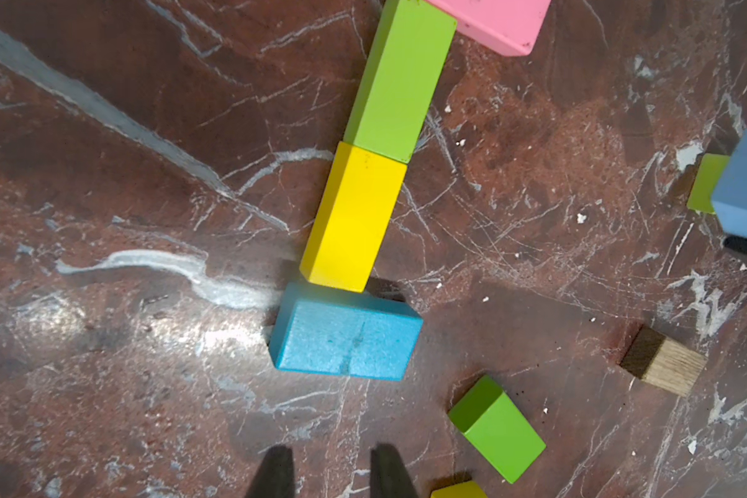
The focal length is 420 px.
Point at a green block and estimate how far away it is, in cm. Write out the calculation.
Position in the image: (411, 41)
Opposite edges: (367, 64), (434, 87)
Apparent size = sqrt((434 - 367)^2 + (87 - 64)^2) = 71 px
True size ≈ 2.6 cm
Distance = focal length * true size / apparent size = 420 * 2.6 / 71 = 15.4 cm
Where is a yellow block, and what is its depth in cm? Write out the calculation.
Position in the image: (366, 176)
Opposite edges: (331, 286), (373, 153)
Apparent size = sqrt((373 - 331)^2 + (286 - 153)^2) = 139 px
True size ≈ 5.0 cm
Distance = focal length * true size / apparent size = 420 * 5.0 / 139 = 15.1 cm
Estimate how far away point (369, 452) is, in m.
0.210
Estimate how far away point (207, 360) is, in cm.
16.5
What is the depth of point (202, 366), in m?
0.165
